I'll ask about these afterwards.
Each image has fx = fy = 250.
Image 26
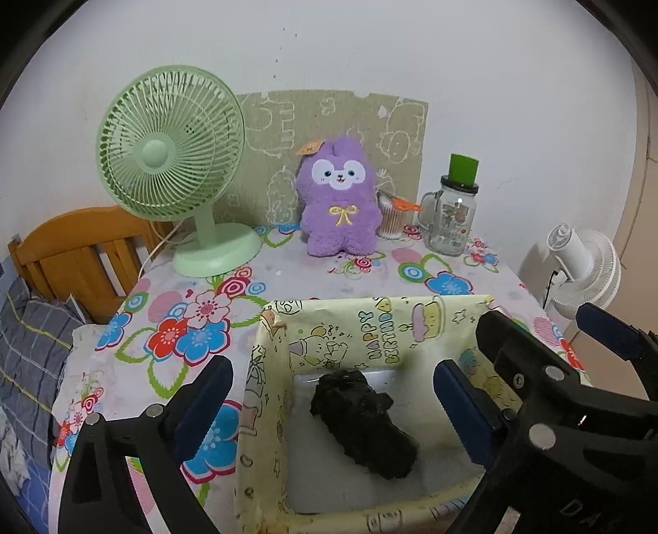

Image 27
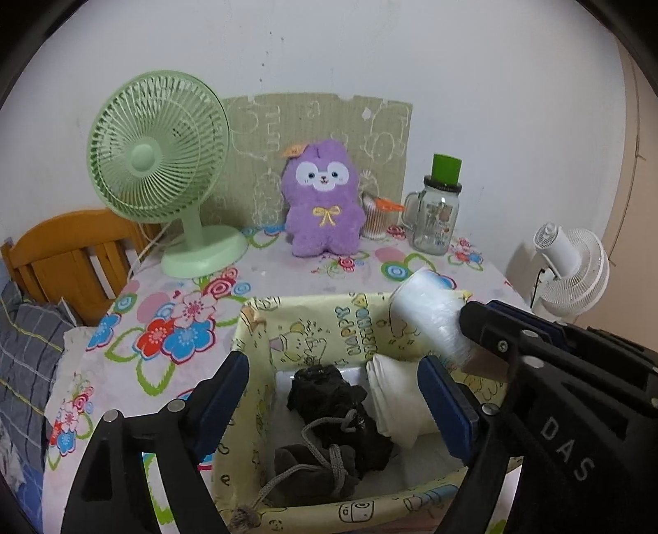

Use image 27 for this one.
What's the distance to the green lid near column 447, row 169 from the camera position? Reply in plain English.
Somewhere near 14.4 inches.
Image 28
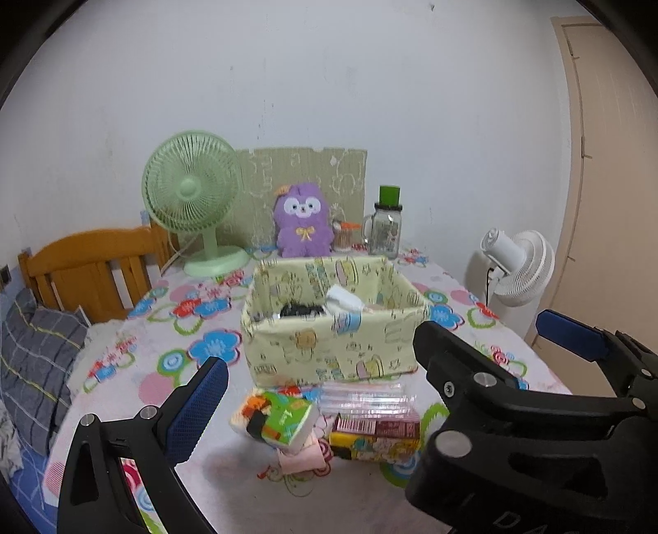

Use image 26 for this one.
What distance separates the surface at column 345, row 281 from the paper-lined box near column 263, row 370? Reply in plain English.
Just about 9.5 inches.
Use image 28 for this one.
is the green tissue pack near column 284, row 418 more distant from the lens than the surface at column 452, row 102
no
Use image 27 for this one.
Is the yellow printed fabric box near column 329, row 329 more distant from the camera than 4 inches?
yes
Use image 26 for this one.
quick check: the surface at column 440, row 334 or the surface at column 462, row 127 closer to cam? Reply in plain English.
The surface at column 440, row 334 is closest.
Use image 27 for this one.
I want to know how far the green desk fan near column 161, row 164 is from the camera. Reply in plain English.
8.9 inches.
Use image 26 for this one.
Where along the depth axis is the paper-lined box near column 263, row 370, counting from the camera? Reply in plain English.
Estimated at 5.7 inches.
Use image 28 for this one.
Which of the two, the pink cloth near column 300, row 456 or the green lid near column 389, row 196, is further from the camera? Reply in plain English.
That would be the green lid.
